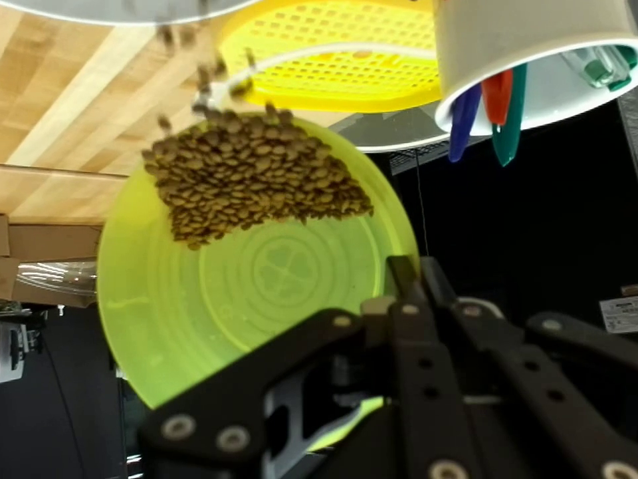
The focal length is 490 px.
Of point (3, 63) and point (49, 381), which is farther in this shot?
point (49, 381)

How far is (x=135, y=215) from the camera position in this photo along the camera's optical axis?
196 millimetres

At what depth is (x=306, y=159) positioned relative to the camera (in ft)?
0.63

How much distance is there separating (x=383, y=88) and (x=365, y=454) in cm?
41.8

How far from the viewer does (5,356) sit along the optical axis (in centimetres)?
473.9

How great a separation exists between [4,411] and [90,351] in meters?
0.87

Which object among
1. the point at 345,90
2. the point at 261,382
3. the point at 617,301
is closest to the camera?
the point at 261,382

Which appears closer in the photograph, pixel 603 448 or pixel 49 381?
pixel 603 448

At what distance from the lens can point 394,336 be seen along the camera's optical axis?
4.33 inches

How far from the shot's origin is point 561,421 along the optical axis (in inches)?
3.11

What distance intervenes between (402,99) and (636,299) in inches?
33.36

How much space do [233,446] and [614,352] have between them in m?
0.09

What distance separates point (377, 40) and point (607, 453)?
0.27 m

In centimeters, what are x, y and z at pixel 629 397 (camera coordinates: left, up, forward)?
(-6.7, -3.4, 10.4)

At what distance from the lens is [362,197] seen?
0.19 metres

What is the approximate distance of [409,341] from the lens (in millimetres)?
106

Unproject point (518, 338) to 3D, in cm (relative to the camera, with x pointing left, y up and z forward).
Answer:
(-4.6, -2.3, 11.2)

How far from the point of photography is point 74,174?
628 mm

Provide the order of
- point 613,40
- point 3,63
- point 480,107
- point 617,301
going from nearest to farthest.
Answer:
point 613,40 → point 480,107 → point 3,63 → point 617,301

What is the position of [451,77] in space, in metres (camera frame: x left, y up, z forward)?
(-0.057, 0.069, 0.207)

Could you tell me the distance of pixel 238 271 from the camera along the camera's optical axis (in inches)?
8.17

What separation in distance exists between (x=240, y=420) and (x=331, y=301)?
114 mm

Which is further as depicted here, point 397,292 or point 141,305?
point 141,305
